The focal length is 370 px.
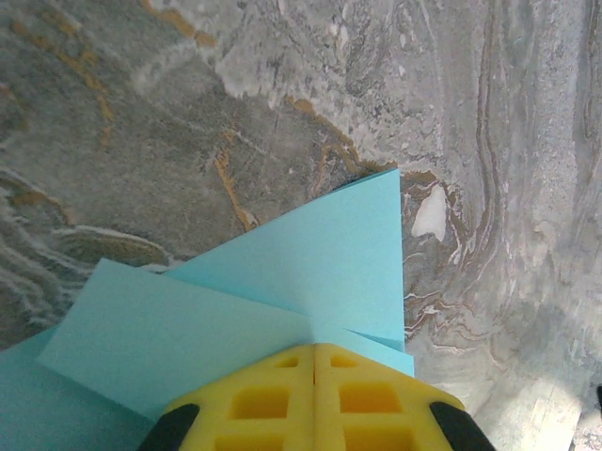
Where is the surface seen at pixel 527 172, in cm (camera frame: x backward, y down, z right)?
(-16.7, -2.5, 10.1)

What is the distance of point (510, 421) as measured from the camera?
25.9 cm

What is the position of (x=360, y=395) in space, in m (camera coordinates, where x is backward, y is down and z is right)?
(-0.071, 0.033, 0.011)

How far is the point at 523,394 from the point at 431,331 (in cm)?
18.8

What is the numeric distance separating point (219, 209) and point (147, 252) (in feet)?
0.048

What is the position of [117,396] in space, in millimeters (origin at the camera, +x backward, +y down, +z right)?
(-62, 29, -32)

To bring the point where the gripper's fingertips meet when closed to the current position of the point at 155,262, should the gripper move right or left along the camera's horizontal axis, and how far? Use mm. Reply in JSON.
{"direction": "left", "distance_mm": 27}

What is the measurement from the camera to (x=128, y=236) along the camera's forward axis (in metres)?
0.058

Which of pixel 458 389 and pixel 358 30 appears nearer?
pixel 358 30

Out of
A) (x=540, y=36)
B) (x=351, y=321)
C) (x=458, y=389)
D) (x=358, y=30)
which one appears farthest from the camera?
(x=458, y=389)

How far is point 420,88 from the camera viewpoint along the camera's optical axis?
0.100 m

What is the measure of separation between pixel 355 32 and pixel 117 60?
50mm

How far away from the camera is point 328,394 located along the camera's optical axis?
0.066 m

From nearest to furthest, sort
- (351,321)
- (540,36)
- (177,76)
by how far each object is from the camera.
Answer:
(177,76)
(351,321)
(540,36)

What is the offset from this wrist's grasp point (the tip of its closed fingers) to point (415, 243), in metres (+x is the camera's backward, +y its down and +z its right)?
(-0.023, -0.029, 0.033)

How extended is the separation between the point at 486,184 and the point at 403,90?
68mm

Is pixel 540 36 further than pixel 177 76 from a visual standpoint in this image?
Yes

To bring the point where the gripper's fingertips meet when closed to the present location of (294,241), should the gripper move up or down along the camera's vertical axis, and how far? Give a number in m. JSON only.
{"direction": "up", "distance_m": 0.032}

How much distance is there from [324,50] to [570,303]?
32.8cm

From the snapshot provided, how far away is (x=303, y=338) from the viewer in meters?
0.089

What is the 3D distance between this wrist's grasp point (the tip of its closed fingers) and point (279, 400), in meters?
0.022

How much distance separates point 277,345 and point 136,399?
1.20 inches

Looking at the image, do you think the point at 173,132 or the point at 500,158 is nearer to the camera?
the point at 173,132

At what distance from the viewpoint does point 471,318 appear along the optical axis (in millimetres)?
163

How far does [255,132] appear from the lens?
0.069m

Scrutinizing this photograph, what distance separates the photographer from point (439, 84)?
0.344ft

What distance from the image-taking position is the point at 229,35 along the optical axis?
61 millimetres
